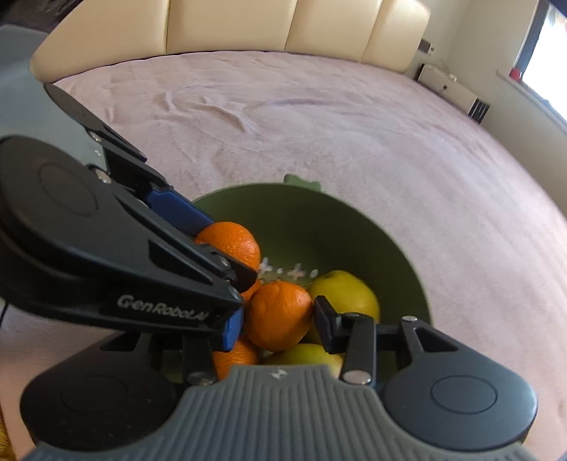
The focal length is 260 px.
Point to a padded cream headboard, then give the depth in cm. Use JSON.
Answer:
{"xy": [283, 28], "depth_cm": 76.7}

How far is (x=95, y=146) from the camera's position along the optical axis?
81mm

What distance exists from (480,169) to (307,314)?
75.4cm

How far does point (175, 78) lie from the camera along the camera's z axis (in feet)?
1.685

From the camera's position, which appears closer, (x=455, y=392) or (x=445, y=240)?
(x=455, y=392)

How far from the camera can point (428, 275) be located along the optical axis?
285 millimetres

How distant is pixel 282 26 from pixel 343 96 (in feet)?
1.535

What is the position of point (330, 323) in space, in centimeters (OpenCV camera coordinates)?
(2.1, 3.5, 10.6)

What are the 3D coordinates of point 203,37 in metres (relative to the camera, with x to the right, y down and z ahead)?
(-0.252, -0.674, 0.669)

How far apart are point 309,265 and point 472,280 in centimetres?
24.9

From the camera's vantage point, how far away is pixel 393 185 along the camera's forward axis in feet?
1.277

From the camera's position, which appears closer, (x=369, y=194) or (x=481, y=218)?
(x=369, y=194)

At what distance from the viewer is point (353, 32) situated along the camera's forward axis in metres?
0.897

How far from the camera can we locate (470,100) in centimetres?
120.9

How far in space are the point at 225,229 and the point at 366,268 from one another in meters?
0.121

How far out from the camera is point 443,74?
50.68 inches

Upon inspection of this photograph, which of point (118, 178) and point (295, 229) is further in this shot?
point (295, 229)

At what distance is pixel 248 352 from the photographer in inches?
5.62
